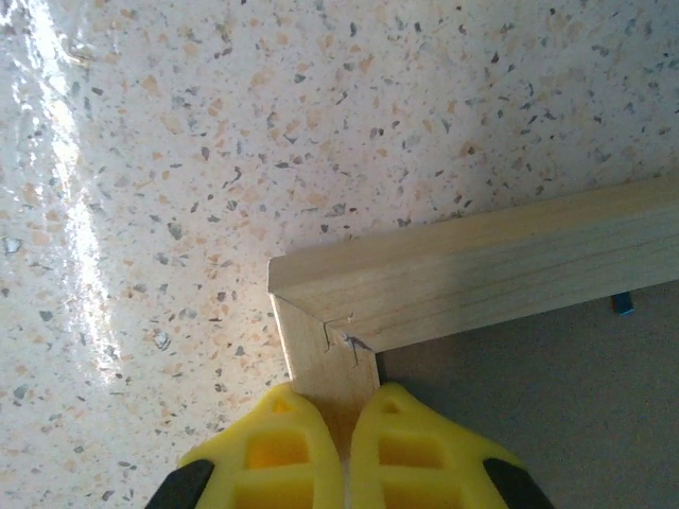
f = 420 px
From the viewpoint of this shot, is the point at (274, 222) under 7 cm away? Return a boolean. false
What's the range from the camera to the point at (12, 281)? I'd say 10.0 cm.
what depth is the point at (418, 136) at About 10.6 cm from the camera.
